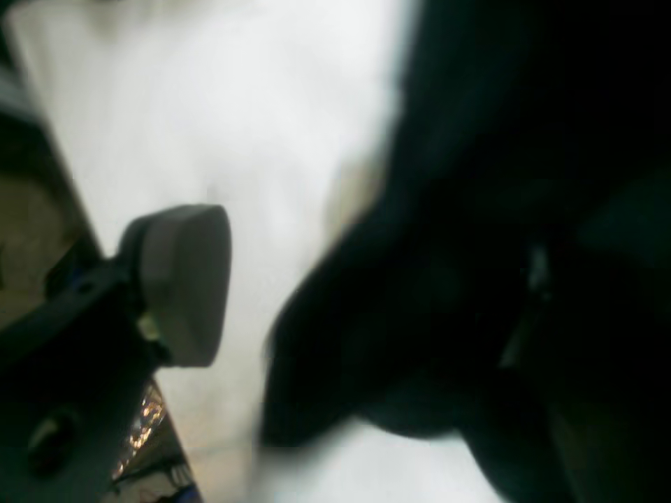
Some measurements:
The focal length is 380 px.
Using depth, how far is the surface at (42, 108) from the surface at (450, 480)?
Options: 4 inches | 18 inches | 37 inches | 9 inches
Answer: 18 inches
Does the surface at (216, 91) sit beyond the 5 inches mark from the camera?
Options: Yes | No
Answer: Yes
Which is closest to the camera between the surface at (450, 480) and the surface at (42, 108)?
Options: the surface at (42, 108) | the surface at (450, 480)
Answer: the surface at (450, 480)
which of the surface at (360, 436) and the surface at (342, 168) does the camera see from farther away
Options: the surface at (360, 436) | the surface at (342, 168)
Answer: the surface at (342, 168)
